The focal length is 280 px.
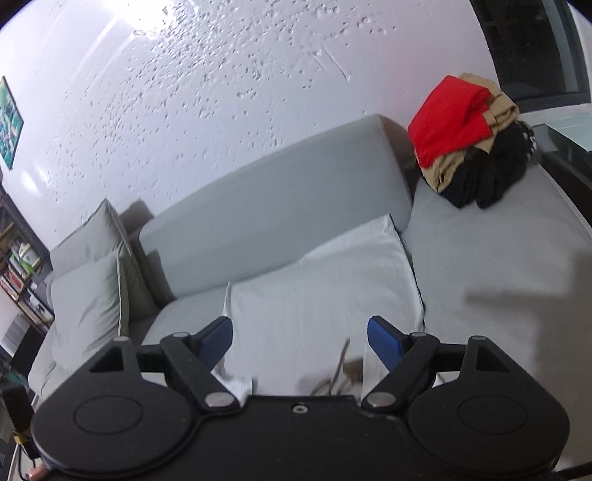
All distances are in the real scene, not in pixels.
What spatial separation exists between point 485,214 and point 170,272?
0.872m

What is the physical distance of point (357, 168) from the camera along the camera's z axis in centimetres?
55.2

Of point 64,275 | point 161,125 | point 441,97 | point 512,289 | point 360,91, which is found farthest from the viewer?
point 64,275

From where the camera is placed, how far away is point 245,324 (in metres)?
0.574

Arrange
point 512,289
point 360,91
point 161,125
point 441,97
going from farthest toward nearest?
point 161,125 > point 360,91 > point 441,97 > point 512,289

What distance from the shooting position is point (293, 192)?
61.7 cm

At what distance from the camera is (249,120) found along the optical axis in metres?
0.644

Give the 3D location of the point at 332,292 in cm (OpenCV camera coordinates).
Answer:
(5.7, 6.2, 52.3)

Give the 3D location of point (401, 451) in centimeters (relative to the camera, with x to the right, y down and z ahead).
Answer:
(1.9, 3.7, 4.1)

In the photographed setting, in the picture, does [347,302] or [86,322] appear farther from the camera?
[86,322]

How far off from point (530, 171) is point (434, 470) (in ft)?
1.713

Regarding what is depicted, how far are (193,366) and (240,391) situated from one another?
41.6 centimetres

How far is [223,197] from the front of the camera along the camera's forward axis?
2.250 ft

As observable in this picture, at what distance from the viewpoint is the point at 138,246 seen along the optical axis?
2.864ft

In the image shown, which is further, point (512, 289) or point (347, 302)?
point (347, 302)

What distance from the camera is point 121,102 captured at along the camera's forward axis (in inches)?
24.81

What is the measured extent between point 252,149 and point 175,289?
51.5cm

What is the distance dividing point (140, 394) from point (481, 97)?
52.5 cm

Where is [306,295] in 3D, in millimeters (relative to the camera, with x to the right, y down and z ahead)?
(6, 71, 551)

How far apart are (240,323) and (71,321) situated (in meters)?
0.748

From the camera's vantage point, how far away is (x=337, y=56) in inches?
19.74

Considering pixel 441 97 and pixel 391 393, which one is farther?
pixel 441 97

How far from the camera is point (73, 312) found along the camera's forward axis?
752mm
